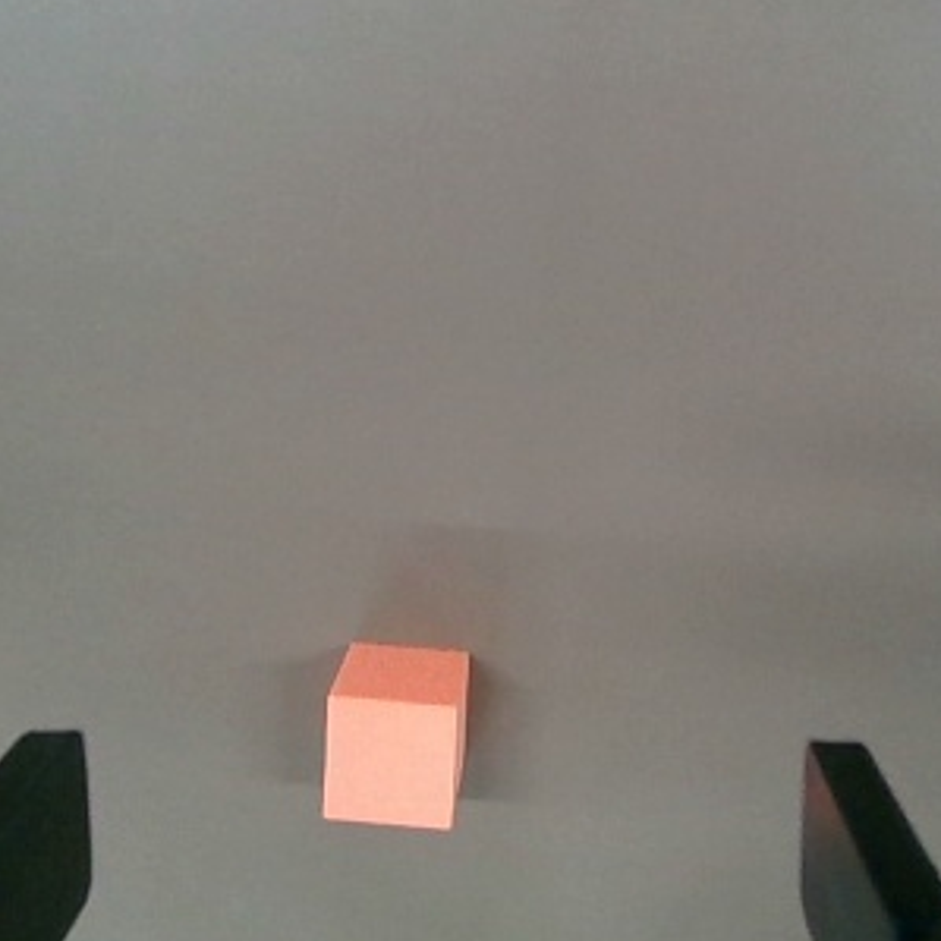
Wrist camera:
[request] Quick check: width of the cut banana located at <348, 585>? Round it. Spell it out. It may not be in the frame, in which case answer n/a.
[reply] n/a
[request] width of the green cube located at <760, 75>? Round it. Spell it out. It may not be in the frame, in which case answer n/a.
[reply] n/a
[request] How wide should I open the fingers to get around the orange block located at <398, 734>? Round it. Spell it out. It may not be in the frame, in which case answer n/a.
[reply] seven centimetres
